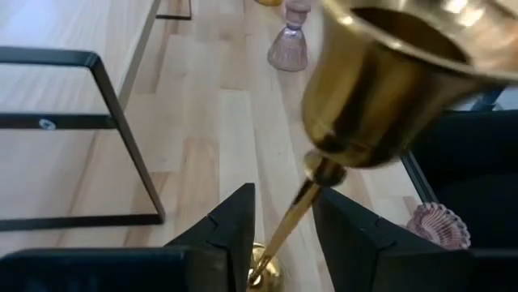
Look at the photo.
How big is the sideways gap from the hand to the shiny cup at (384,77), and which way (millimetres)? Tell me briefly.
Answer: 13 millimeters right.
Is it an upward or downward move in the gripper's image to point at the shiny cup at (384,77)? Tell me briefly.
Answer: Up, in the image.
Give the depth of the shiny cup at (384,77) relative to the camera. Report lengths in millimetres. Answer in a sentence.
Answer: It's 49 millimeters away.
